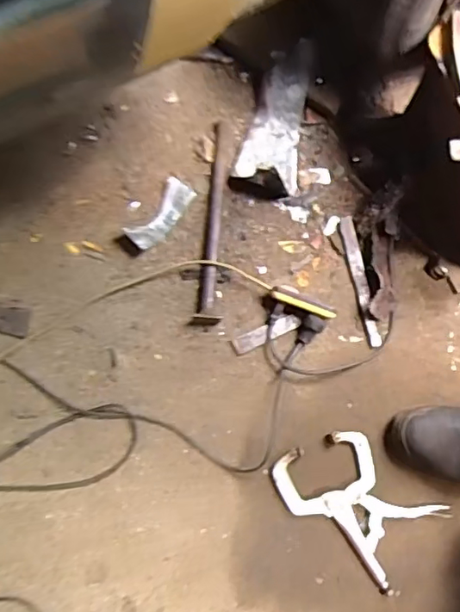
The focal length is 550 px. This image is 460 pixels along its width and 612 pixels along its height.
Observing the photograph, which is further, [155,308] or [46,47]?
[155,308]

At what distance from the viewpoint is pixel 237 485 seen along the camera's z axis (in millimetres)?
880

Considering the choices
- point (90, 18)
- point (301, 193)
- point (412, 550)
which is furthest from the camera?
point (301, 193)

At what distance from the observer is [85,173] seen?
3.299 feet

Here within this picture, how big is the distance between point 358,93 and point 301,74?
0.373 ft

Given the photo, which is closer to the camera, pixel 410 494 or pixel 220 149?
pixel 410 494

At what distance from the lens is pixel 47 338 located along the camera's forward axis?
3.083 feet

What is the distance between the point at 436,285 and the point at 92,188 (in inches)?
24.66

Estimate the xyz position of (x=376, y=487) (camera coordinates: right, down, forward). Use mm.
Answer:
(238, 295, 881)

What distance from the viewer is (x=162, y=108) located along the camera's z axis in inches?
40.85

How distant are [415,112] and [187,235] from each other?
47.8 cm

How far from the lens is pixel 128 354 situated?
0.933 metres

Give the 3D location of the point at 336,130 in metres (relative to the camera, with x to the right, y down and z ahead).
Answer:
(0.197, -0.325, 1.039)

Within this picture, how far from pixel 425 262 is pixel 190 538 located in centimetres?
61.9

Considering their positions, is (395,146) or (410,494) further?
(395,146)

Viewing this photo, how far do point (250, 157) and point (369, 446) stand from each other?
548 millimetres

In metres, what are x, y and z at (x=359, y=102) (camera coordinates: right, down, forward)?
(0.241, -0.379, 1.045)

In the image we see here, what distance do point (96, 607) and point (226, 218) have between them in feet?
2.206

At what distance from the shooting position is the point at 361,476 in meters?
0.881

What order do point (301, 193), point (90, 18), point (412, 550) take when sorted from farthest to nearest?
point (301, 193)
point (412, 550)
point (90, 18)

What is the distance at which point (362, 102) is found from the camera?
1046mm

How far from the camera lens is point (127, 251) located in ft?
3.194

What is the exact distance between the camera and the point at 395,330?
0.956m
